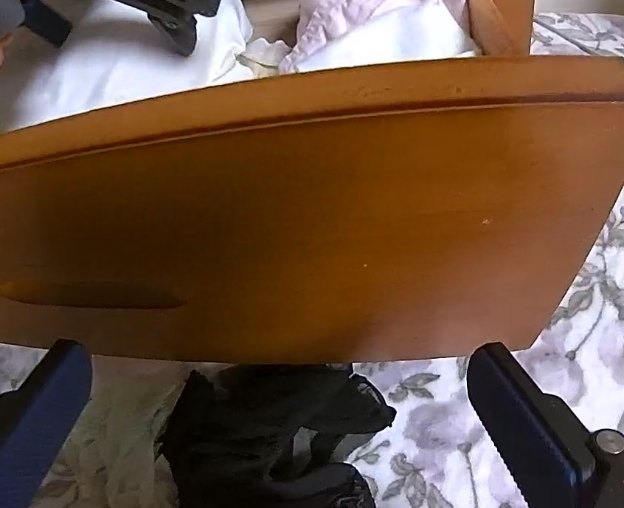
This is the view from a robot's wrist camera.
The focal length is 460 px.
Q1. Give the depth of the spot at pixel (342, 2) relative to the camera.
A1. Estimated at 20.3 centimeters.

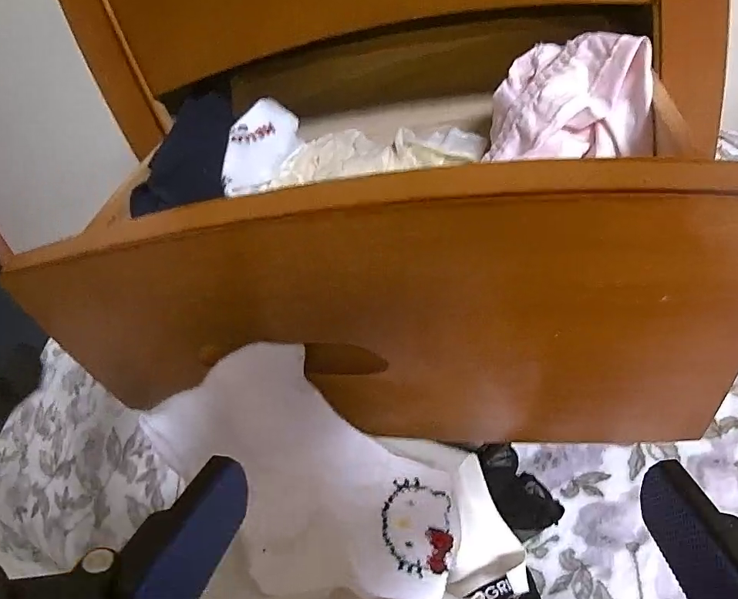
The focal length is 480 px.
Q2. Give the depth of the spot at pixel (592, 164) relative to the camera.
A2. Estimated at 11.2 centimeters.

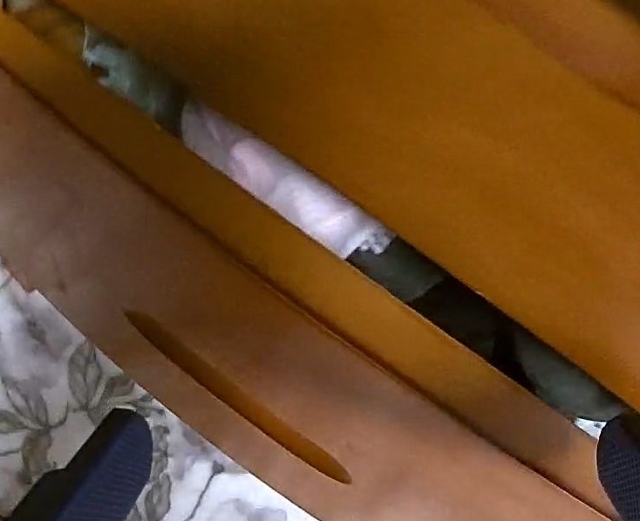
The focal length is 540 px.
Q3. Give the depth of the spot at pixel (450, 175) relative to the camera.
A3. Estimated at 11.4 centimeters.

